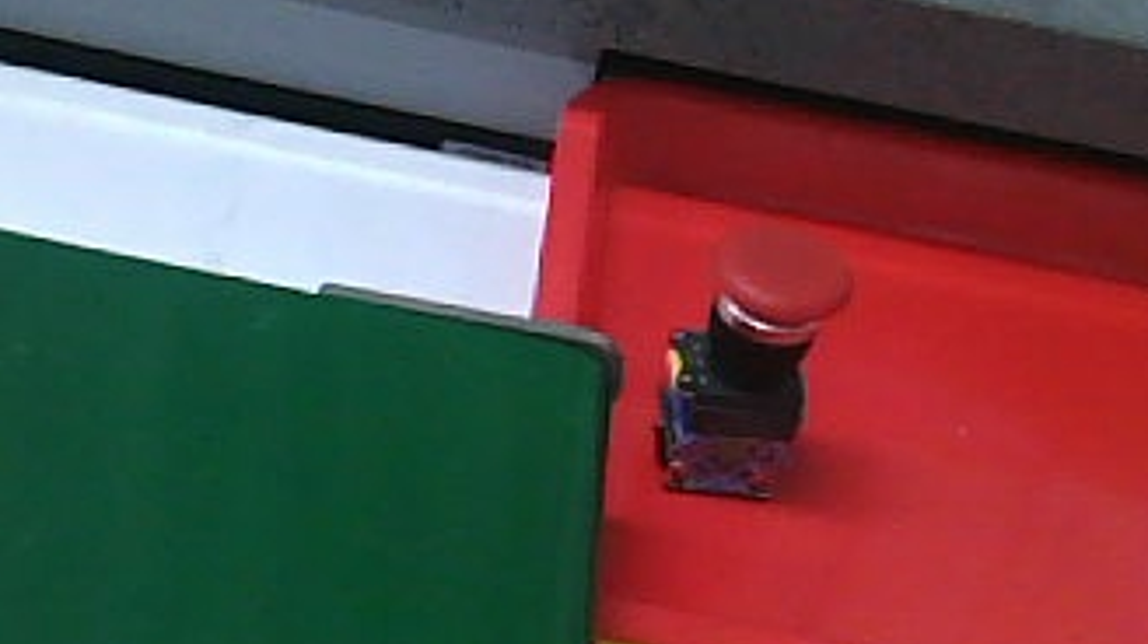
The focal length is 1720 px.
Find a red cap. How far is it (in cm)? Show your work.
Location: (782, 274)
Edges: (719, 276), (852, 276)
Size in the image = 852 − 719 = 133 px
Physical size ≈ 3.6 cm
Distance = focal length × physical size ÷ size in the image = 1720 × 3.6 ÷ 133 = 46.6 cm
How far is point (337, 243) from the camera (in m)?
0.572
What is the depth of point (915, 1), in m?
0.535
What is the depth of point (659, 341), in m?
0.548
